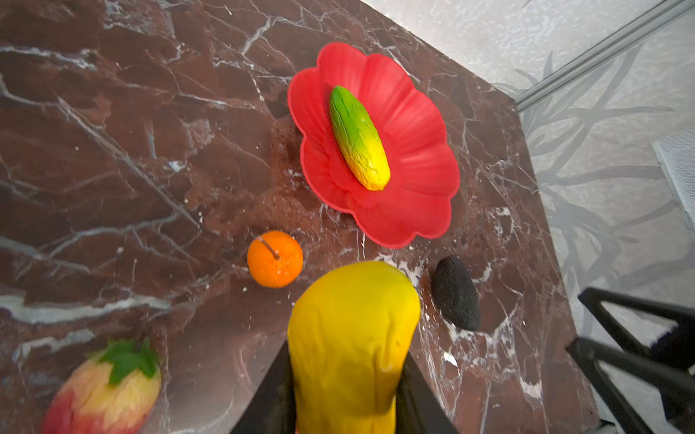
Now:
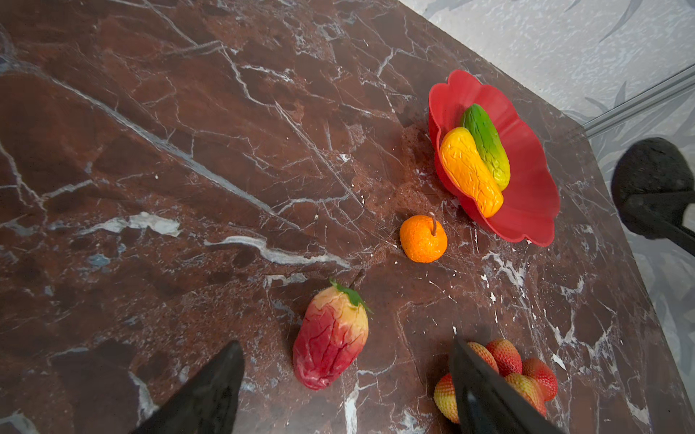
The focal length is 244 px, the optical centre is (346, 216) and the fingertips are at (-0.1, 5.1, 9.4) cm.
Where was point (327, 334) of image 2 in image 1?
[60, 432]
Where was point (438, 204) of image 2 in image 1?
[316, 209]
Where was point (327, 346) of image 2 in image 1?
out of view
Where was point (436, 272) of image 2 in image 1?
[302, 291]
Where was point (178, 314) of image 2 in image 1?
out of view
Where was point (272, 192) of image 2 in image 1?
[41, 228]
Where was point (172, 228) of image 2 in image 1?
out of view
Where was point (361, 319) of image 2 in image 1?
[126, 396]
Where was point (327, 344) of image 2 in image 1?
out of view
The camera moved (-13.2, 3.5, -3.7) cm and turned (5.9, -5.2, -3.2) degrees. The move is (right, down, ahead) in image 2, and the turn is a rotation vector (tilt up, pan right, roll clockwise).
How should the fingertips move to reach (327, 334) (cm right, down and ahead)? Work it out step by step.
Same point in image 1: (60, 432)
Lens distortion: small
With the camera's turn undone = (60, 432) rotated by (-5.9, 5.2, 3.2) degrees = (73, 439)
Shift in x = 73 - 327 = -254 px
Pixels from centre = 73 - 346 = -273 px
Depth = (focal length * move right - pixels from centre * move ahead) / shift = (244 * (-13.2) - (-273) * (-3.7)) / (-254) = (-3220.8 - 1010.1) / (-254) = -4230.9 / (-254) = 16.7 cm
Right of the camera: about -1.3 cm
Down from the camera: about 7.6 cm
Offset = (right, down, depth) - fingertips = (-1.3, 7.6, 16.7) - (-0.1, 5.1, 9.4) = (-1.2, 2.5, 7.3) cm
Between the fingers? no
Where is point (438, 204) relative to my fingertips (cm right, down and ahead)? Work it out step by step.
Same point in image 1: (316, 209)
Lens distortion: small
With the camera's turn undone = (316, 209) rotated by (-5.9, 5.2, 3.2) degrees = (338, 233)
Shift in x = 338 - 438 = -100 px
Pixels from centre = 338 - 346 = -8 px
Depth = (focal length * move right - pixels from centre * move ahead) / shift = (244 * (-13.2) - (-8) * (-3.7)) / (-100) = (-3220.8 - 29.6) / (-100) = -3250.4 / (-100) = 32.5 cm
Right of the camera: about 12.3 cm
Down from the camera: about -1.4 cm
Offset = (right, down, depth) - fingertips = (12.3, -1.4, 32.5) - (-0.1, 5.1, 9.4) = (12.4, -6.5, 23.1) cm
Between the fingers? no
